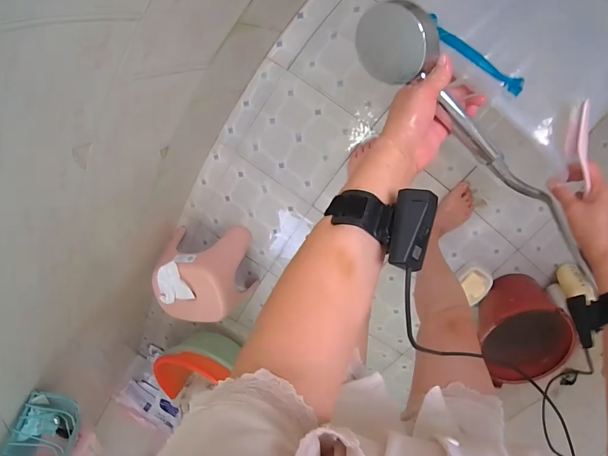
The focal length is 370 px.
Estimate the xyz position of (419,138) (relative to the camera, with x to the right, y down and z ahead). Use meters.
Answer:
(0.114, -0.094, 0.360)

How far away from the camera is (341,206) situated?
1.089 ft

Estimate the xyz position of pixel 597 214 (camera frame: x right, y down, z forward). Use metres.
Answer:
(0.358, -0.029, 0.354)

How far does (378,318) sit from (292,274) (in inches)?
41.23

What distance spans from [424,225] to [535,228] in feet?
3.090

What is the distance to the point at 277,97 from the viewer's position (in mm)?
1038

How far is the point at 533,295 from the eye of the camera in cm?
103.4

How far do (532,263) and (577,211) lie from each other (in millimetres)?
790

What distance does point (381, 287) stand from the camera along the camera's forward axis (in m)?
1.226

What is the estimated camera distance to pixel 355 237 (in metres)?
0.314

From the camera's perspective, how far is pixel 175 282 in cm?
109.9

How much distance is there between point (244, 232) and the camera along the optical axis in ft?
4.169

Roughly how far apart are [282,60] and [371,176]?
803mm

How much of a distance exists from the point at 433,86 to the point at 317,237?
0.201 metres

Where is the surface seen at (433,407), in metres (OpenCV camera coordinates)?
(0.169, 0.245, 0.440)

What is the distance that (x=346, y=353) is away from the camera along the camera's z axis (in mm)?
299

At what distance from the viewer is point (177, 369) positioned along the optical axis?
1.320 meters
